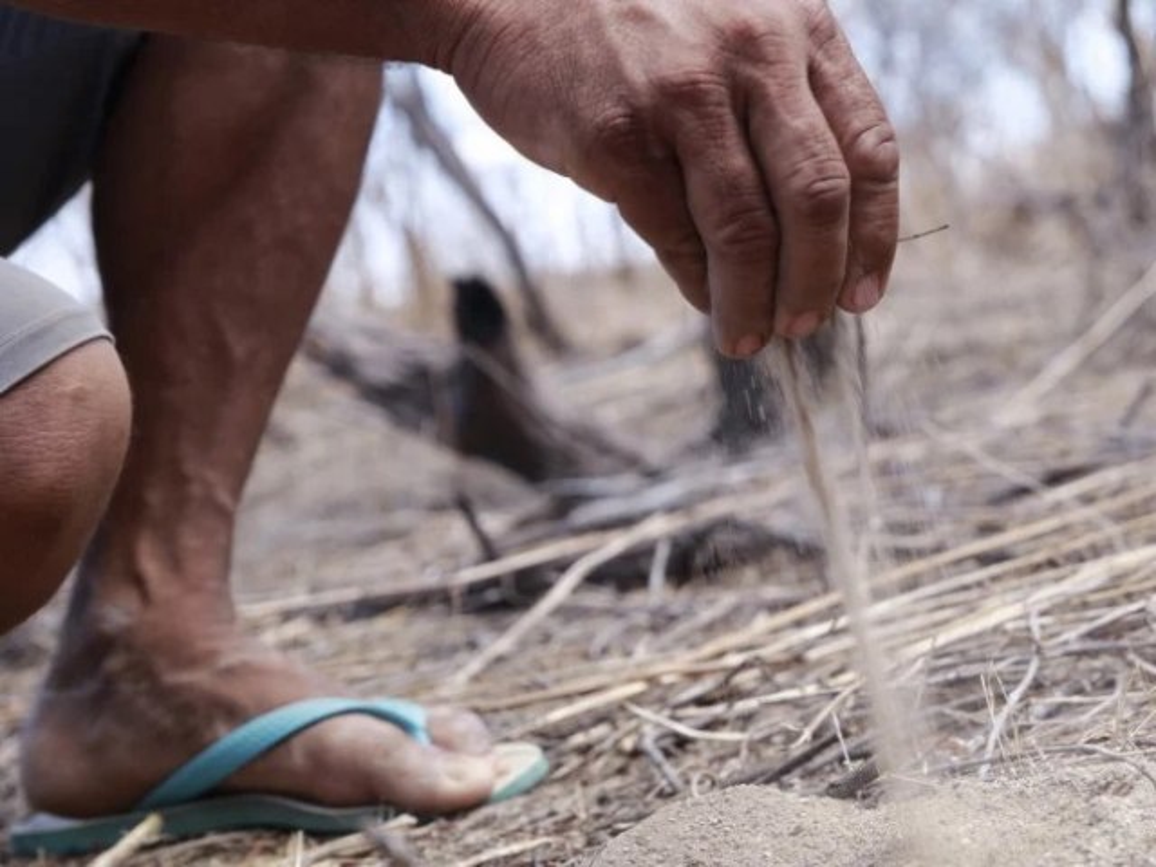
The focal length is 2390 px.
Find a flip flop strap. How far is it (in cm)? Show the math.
Position in the image: (273, 736)
Edge pixels: (136, 808), (421, 707)
Apparent span = √((421 − 136)² + (808 − 707)²) = 302 px
True span ≈ 14.9 cm
Distance from the camera = focal length × true span / apparent span = 2390 × 14.9 / 302 = 117.9 cm
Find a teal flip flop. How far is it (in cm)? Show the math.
Position in the image: (259, 811)
Edge pixels: (9, 837), (537, 746)
Apparent span = √((537 − 9)² + (837 − 746)²) = 536 px
True span ≈ 26.6 cm
Distance from the camera = focal length × true span / apparent span = 2390 × 26.6 / 536 = 118.6 cm
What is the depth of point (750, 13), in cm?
85.5
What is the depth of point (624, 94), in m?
0.85
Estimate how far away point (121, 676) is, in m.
1.20
